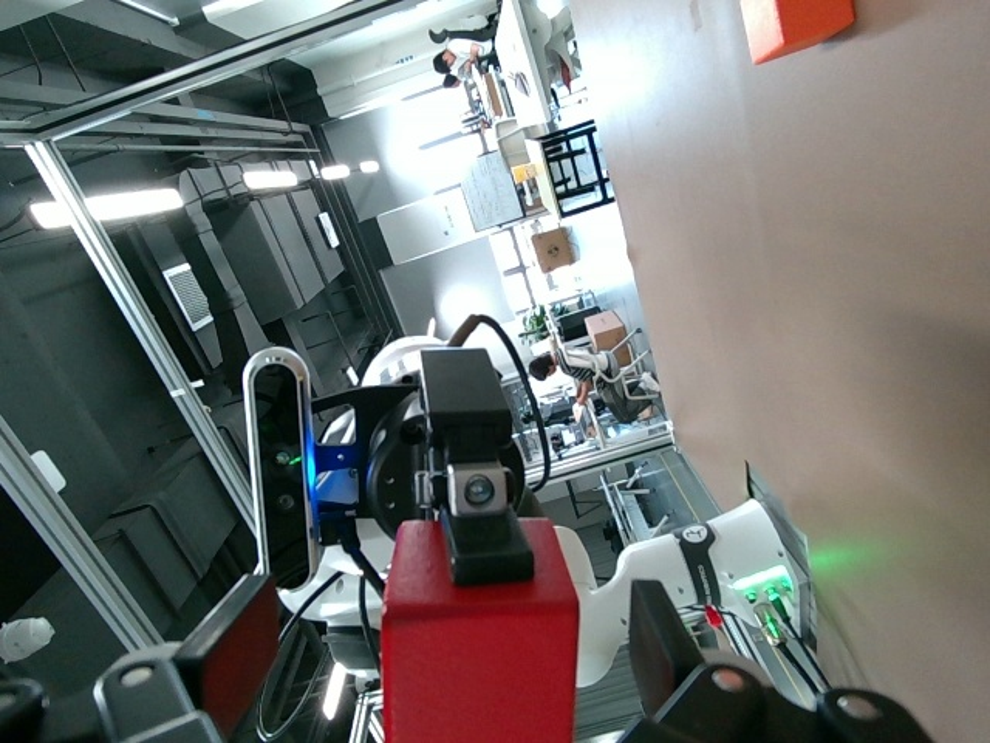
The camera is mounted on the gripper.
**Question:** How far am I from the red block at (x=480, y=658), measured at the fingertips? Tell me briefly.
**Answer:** About 0.7 inches.

